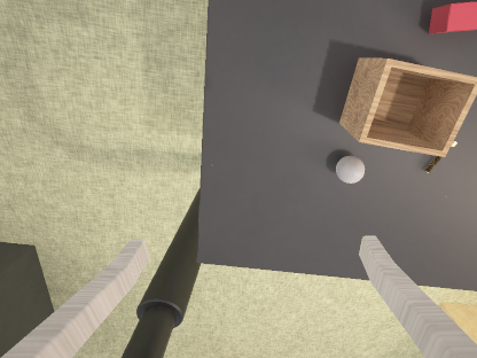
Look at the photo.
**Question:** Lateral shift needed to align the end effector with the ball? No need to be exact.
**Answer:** right by 0.12 metres

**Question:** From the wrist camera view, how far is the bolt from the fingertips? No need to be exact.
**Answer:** approximately 0.35 metres

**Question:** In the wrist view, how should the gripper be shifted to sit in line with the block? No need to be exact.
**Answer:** right by 0.23 metres / up by 0.12 metres

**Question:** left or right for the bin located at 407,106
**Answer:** right

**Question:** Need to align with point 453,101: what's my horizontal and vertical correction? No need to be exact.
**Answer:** right by 0.21 metres / up by 0.03 metres

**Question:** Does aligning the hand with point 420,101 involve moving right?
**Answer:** yes

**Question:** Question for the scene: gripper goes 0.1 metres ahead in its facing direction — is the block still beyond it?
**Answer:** yes

